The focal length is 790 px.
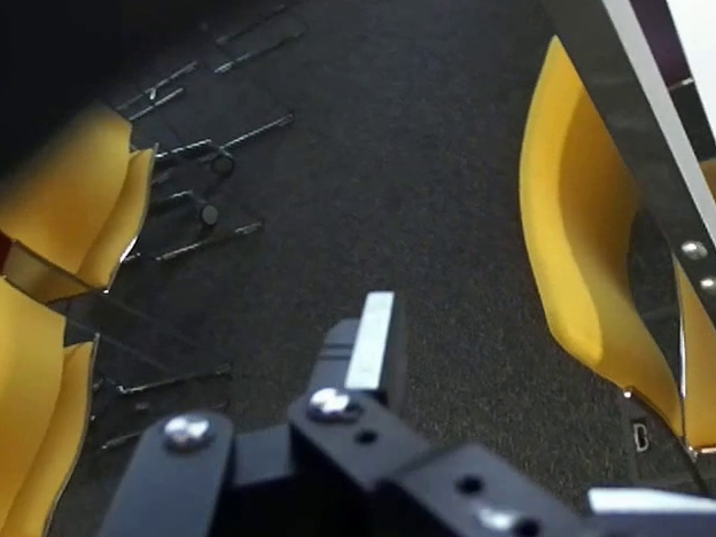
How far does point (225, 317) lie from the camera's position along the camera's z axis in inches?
91.04

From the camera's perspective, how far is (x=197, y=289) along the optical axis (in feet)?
8.083

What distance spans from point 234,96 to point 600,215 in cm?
219.9

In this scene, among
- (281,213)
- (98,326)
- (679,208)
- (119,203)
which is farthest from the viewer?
(98,326)

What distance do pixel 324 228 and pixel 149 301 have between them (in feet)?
2.160

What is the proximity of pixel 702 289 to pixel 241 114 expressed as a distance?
8.378 feet

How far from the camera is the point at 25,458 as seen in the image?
157.6cm

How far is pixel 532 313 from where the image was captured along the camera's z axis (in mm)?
1713

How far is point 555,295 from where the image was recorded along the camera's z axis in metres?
0.780

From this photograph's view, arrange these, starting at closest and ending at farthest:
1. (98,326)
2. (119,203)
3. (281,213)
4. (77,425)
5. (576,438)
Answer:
(576,438) < (77,425) < (119,203) < (281,213) < (98,326)

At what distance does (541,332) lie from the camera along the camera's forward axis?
1.677 metres

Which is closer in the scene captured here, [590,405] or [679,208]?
[679,208]

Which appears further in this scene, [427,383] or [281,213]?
[281,213]

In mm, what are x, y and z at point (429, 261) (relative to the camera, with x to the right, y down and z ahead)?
(184, -19, 1967)

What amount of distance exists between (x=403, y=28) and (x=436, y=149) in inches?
24.46

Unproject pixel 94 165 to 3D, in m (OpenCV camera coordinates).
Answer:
(-0.607, -0.244, 1.924)

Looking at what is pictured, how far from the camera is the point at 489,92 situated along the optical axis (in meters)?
2.169

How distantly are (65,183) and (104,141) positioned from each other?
0.160 metres

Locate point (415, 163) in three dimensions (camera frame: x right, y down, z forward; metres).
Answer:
(0.167, -0.296, 2.192)

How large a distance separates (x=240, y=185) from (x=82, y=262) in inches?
31.46

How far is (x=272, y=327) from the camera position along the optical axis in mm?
2179

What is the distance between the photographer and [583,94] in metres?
0.948
